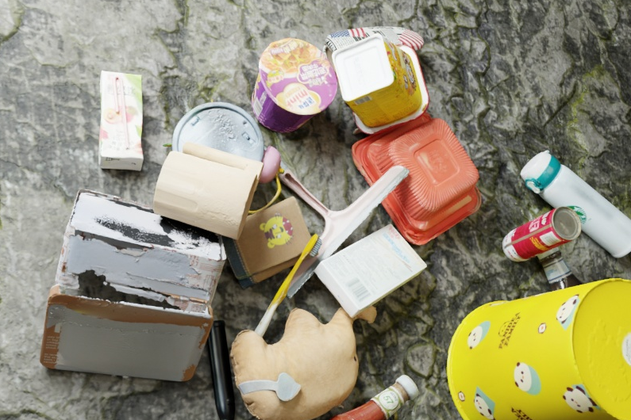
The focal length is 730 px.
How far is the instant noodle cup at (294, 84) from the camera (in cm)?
102.1
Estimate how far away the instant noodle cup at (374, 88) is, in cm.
102.4
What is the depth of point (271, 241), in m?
0.95
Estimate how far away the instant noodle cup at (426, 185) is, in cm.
109.6
